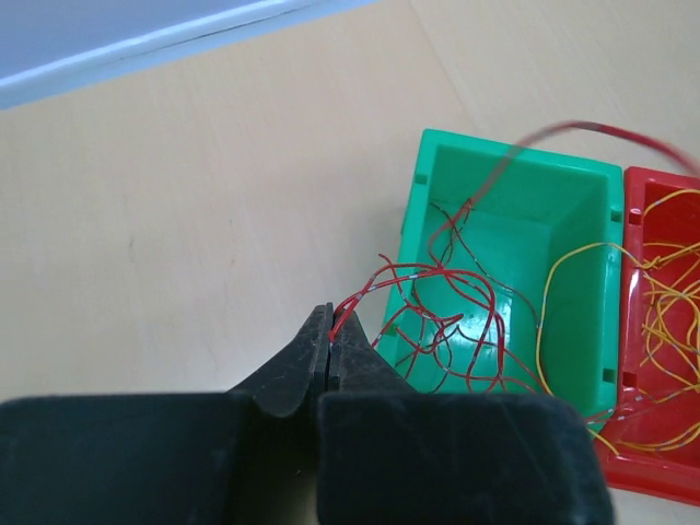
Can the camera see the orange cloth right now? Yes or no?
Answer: no
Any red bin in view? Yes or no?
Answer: yes
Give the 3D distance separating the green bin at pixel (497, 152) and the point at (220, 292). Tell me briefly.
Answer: Best guess: 20.9 centimeters.
